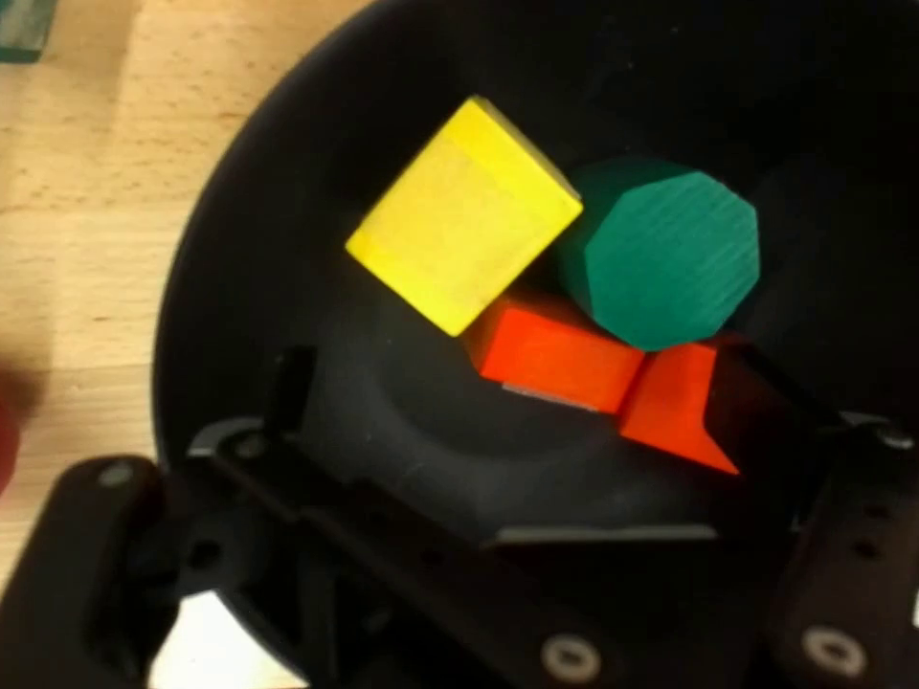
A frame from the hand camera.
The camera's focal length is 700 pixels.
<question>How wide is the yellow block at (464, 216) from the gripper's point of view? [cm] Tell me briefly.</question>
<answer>The yellow block at (464, 216) has a width of 4.1 centimetres.</answer>
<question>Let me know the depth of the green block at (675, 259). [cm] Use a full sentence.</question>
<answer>Measured from the camera, the green block at (675, 259) is 15.0 centimetres away.</answer>
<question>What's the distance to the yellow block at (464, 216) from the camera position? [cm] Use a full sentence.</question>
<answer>From the viewpoint of this photo, the yellow block at (464, 216) is 14.4 centimetres away.</answer>
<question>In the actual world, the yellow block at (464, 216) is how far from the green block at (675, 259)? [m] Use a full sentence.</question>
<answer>The distance separating the yellow block at (464, 216) and the green block at (675, 259) is roughly 0.046 metres.</answer>
